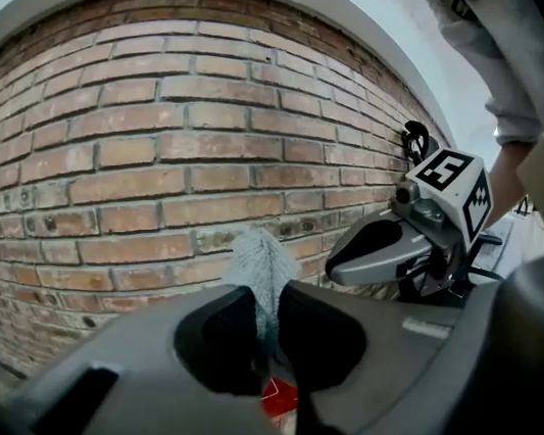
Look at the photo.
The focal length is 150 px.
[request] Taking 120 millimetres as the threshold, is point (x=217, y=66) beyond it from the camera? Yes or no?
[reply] yes
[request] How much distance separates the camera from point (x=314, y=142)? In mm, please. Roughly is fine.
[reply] around 344 millimetres
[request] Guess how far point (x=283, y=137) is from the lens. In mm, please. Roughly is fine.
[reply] around 307 millimetres
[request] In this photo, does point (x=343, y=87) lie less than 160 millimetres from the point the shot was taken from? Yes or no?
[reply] no
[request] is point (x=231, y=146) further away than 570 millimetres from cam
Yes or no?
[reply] no
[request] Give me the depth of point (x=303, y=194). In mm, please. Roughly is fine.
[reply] around 355 millimetres
